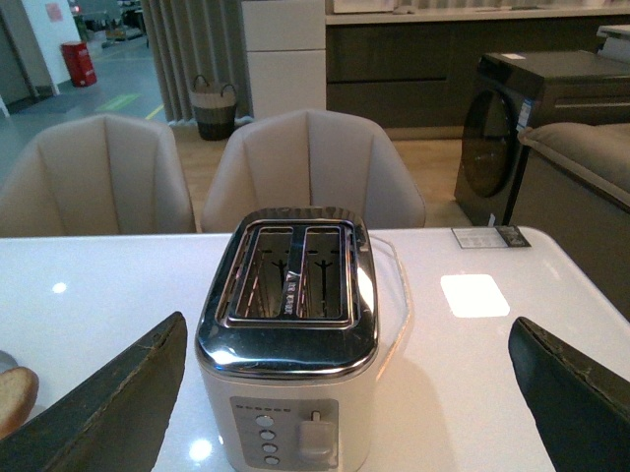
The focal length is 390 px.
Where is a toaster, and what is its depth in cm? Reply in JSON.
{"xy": [287, 338], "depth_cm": 30.0}
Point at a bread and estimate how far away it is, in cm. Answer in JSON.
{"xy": [18, 383], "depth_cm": 40.5}
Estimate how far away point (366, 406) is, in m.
0.322
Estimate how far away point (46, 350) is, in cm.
54.2
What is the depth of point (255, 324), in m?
0.314
